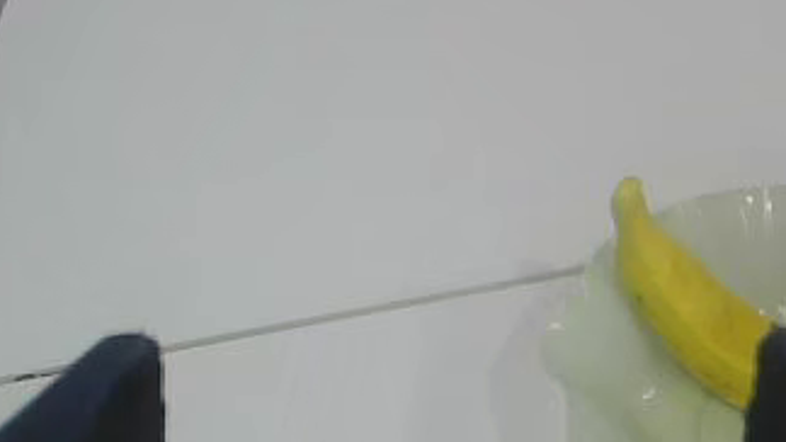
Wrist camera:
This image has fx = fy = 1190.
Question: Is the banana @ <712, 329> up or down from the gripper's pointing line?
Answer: Down.

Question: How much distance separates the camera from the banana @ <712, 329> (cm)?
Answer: 54.4 centimetres.

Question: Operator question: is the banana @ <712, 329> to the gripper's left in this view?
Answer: No.

